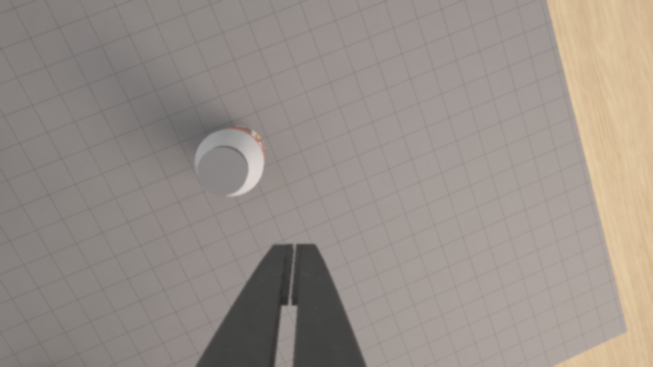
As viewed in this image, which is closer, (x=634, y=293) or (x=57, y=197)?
(x=57, y=197)

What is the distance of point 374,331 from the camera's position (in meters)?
0.429

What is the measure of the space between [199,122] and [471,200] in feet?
0.943

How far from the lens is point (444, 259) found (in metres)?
0.426

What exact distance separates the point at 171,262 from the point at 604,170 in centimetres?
148.0

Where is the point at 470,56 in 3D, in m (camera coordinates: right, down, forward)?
(0.144, -0.126, 0.392)

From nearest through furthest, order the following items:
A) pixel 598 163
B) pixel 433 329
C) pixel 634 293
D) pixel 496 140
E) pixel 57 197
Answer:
1. pixel 57 197
2. pixel 496 140
3. pixel 433 329
4. pixel 598 163
5. pixel 634 293

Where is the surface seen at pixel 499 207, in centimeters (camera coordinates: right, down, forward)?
(18.6, 2.6, 42.5)

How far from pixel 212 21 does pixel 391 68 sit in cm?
17.1

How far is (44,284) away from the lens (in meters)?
0.372

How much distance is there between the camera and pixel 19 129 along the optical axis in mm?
346

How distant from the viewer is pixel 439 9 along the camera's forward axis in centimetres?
38.0

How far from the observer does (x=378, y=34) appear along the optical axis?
37.6 cm

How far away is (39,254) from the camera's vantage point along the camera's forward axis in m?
0.366

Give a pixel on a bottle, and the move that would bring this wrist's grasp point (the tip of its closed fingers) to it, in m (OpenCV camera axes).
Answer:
(230, 163), offset (-0.046, -0.038, 0.079)

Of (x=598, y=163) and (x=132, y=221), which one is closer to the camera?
(x=132, y=221)

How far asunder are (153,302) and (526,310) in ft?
1.334

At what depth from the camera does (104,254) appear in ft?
1.229
